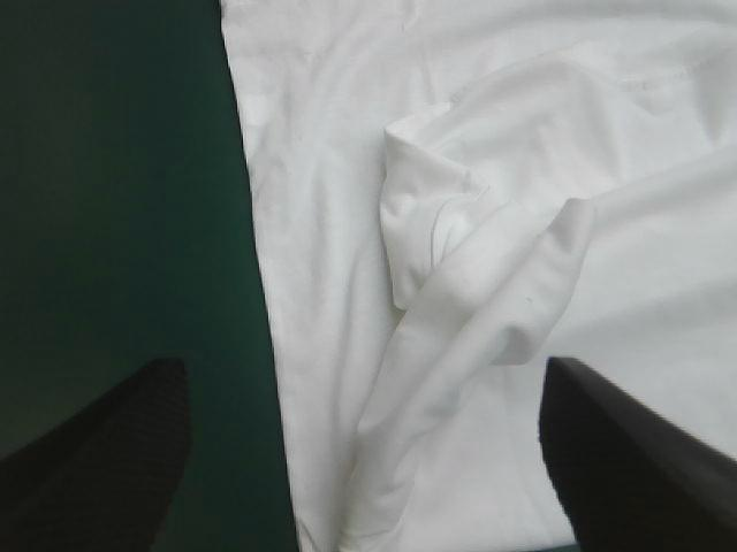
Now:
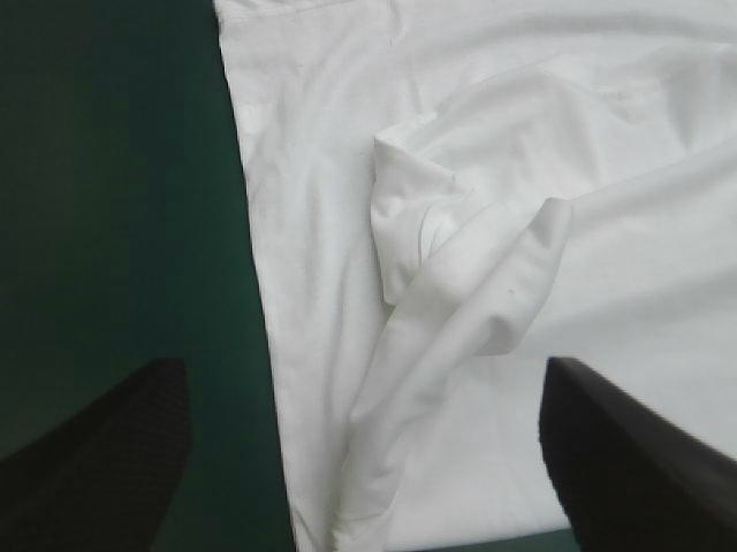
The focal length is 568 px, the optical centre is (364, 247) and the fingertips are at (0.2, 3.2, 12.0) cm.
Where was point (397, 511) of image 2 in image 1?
[406, 527]
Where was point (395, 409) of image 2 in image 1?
[405, 423]
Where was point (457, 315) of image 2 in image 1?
[471, 324]
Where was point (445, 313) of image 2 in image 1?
[458, 320]
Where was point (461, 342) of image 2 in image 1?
[475, 352]
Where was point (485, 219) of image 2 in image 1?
[501, 219]
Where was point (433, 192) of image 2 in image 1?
[447, 190]
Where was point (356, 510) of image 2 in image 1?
[364, 526]
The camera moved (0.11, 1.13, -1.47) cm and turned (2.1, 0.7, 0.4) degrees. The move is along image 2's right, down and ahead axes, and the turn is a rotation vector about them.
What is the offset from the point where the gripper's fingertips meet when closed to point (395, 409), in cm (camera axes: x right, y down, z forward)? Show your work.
Same point in image 1: (405, 423)
Lens distortion: small
Corrected for the turn = (405, 423) rotated by (-2.1, -0.7, -0.4) degrees = (400, 446)
Disparity in y = 446 - 409 = 37 px
Pixels from centre = 446 - 247 = 199 px
Depth = (focal length · move down - pixels from centre · move ahead) / disparity = (568 · 1.13 - 199 · (-1.47)) / 37 = (641.84 - (-292.53)) / 37 = 934.37 / 37 = 25.3 cm
Right of the camera = (x - centre x) · depth / focal length = (395 - 364) · 25.3 / 568 = 1.4 cm
Down from the camera = (y - centre y) · depth / focal length = (409 - 247) · 25.3 / 568 = 7.2 cm
Offset = (right, down, depth) - fingertips = (1.4, 7.2, 25.3) - (0.2, 3.2, 12.0) = (1.2, 4.0, 13.3) cm
Between the fingers? no
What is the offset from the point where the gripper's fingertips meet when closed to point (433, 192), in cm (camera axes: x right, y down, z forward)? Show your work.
Same point in image 1: (447, 190)
Lens distortion: small
Corrected for the turn = (447, 190) rotated by (-2.1, -0.7, -0.4) degrees = (439, 210)
Disparity in y = 210 - 192 = 18 px
Pixels from centre = 210 - 247 = -37 px
Depth = (focal length · move down - pixels from centre · move ahead) / disparity = (568 · 1.13 - (-37) · (-1.47)) / 18 = (641.84 - 54.39) / 18 = 587.45 / 18 = 32.6 cm
Right of the camera = (x - centre x) · depth / focal length = (433 - 364) · 32.6 / 568 = 4.0 cm
Down from the camera = (y - centre y) · depth / focal length = (192 - 247) · 32.6 / 568 = -3.2 cm
Offset = (right, down, depth) - fingertips = (4.0, -3.2, 32.6) - (0.2, 3.2, 12.0) = (3.8, -6.4, 20.6) cm
Between the fingers? no
